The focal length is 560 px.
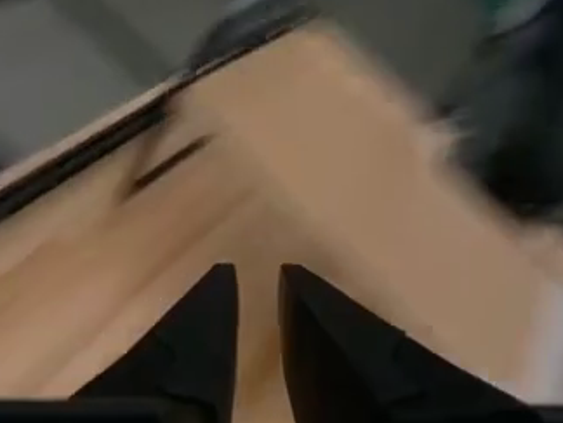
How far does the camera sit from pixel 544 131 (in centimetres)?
65.5

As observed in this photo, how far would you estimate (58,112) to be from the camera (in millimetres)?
1587

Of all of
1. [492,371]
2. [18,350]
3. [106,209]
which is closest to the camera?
[18,350]

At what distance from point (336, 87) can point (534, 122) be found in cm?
24.7

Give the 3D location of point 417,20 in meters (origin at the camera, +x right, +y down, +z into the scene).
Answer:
(0.662, -0.947, 2.854)

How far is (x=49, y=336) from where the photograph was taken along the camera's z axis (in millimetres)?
439

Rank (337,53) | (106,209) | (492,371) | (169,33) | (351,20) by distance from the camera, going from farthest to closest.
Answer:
(351,20)
(169,33)
(337,53)
(106,209)
(492,371)

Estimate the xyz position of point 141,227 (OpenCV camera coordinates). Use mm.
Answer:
(-139, 15, 543)

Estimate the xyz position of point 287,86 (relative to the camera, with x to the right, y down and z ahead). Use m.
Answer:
(0.004, -0.118, 0.531)

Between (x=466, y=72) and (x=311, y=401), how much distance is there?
2886mm

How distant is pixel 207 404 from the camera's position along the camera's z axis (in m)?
0.060

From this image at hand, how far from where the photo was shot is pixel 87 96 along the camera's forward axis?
1.678 metres

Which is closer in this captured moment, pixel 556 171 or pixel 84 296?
pixel 84 296

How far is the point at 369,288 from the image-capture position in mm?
439

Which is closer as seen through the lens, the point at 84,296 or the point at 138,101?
the point at 84,296

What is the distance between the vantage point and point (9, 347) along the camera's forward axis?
419 millimetres

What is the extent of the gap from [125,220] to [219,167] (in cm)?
14.3

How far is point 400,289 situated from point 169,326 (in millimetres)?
392

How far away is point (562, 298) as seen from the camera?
0.558 meters

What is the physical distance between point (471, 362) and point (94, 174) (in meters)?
0.376

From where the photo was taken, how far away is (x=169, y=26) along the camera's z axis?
2.058 meters

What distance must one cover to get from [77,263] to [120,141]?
15.6cm

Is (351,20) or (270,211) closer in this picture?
(270,211)
